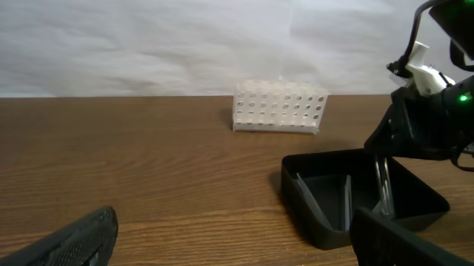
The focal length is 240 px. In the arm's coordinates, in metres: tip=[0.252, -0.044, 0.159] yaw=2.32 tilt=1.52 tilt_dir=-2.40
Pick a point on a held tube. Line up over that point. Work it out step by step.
Held tube: at (383, 185)
Going straight down, the gripper lands: below the image
Gap right in the image ≈ 0.207 m
Gap up in the image ≈ 0.194 m
Image right, in the arm's axes = (cos(yaw), sin(yaw)) = (cos(2.32), sin(2.32)) = (-0.681, 0.732)
Image up, in the arm's axes = (-sin(yaw), cos(yaw)) = (-0.732, -0.681)
Move = gap right × image right + gap up × image up = 0.207 × (-0.681, 0.732) + 0.194 × (-0.732, -0.681) = (-0.283, 0.019) m
Goal = tip + move = (0.252, -0.044) + (-0.283, 0.019) = (-0.031, -0.025) m
Length of the move = √((-0.283)² + 0.019²) = 0.284 m
Lined up to begin with (within 0.02 m)? 0.284 ≥ 0.02, so no
